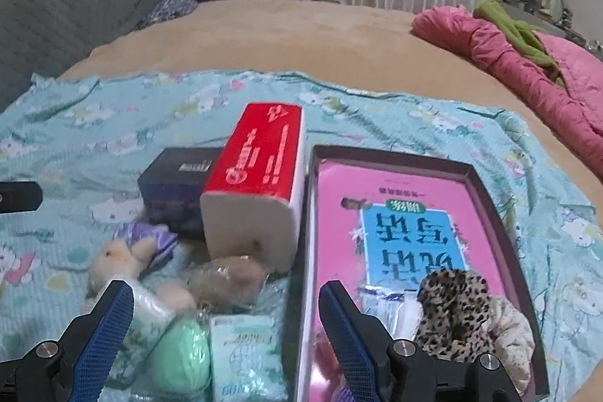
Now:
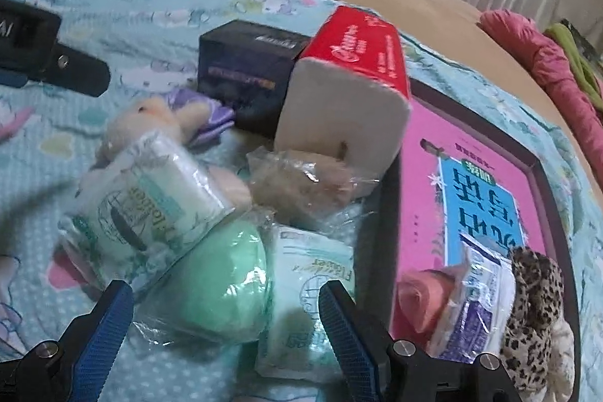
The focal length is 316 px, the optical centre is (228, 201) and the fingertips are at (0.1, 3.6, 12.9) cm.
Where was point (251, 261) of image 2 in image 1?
[191, 345]
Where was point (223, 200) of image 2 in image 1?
[167, 311]
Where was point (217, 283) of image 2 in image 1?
[172, 363]
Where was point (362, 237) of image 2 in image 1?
[289, 304]
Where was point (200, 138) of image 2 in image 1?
[156, 259]
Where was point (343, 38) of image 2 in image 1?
[240, 153]
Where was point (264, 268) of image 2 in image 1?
[202, 348]
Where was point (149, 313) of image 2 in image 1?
[140, 388]
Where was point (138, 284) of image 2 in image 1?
[129, 371]
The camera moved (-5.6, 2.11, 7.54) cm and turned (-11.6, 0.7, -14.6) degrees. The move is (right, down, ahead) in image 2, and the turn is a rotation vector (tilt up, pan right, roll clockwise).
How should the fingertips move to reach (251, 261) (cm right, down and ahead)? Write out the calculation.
Same point in image 1: (191, 345)
Lens distortion: too large to triangulate
Estimated depth ≈ 13.6 cm
Right of the camera = (x − centre x) × depth / focal length = (251 − 228) × 13.6 / 316 = 1.0 cm
Down from the camera = (y − centre y) × depth / focal length = (261 − 201) × 13.6 / 316 = 2.6 cm
Offset = (right, down, depth) − fingertips = (1.0, 2.6, 13.6) − (0.1, 3.6, 12.9) = (0.9, -1.0, 0.7) cm
Between the fingers? maybe
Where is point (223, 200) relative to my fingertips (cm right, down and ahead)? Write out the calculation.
Same point in image 1: (167, 311)
Lens distortion: too large to triangulate
Estimated depth ≈ 14.4 cm
Right of the camera = (x − centre x) × depth / focal length = (223 − 228) × 14.4 / 316 = -0.2 cm
Down from the camera = (y − centre y) × depth / focal length = (200 − 201) × 14.4 / 316 = 0.0 cm
Offset = (right, down, depth) − fingertips = (-0.2, 0.0, 14.4) − (0.1, 3.6, 12.9) = (-0.3, -3.6, 1.5) cm
Between the fingers? no
